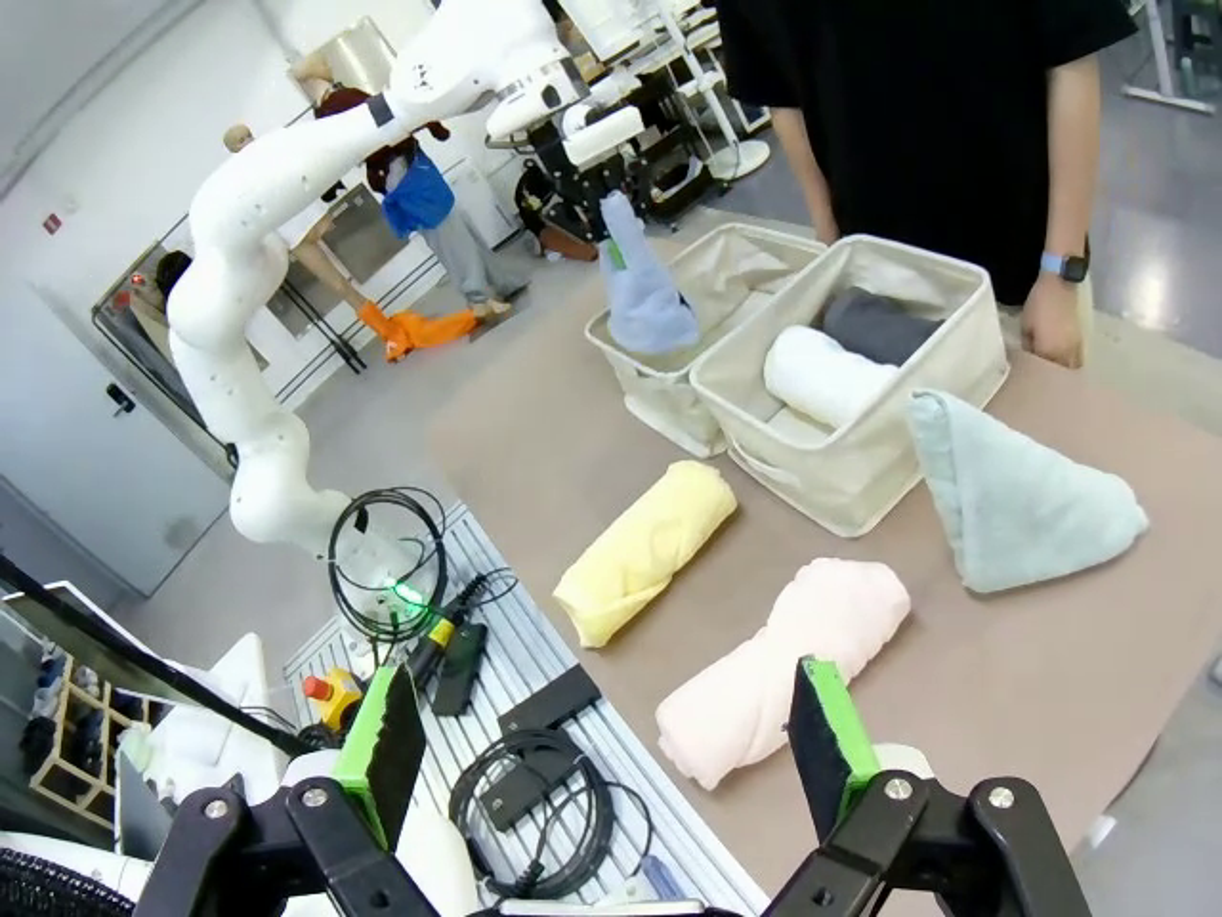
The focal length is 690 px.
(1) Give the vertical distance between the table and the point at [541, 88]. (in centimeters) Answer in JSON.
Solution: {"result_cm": 46.0}
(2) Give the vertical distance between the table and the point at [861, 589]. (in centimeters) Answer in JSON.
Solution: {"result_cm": 6.6}
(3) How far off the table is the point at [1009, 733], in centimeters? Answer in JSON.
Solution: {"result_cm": 0.0}
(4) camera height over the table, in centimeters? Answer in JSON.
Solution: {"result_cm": 57.0}
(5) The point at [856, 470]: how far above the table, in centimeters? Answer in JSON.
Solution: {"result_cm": 9.1}
